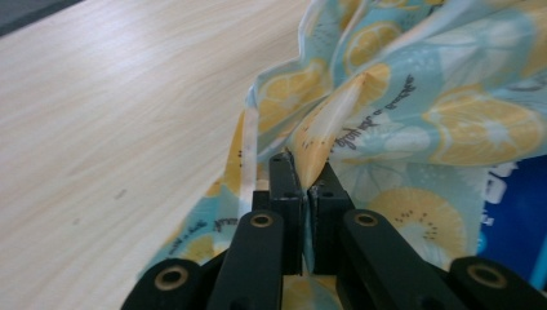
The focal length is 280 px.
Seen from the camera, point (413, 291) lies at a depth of 4.9 centimeters.
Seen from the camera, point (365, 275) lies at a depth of 5.8 centimeters.
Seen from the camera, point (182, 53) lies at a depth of 25.2 centimeters.
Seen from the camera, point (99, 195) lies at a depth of 20.0 centimeters.
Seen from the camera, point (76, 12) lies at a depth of 27.1 centimeters.
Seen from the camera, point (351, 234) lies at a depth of 6.6 centimeters.
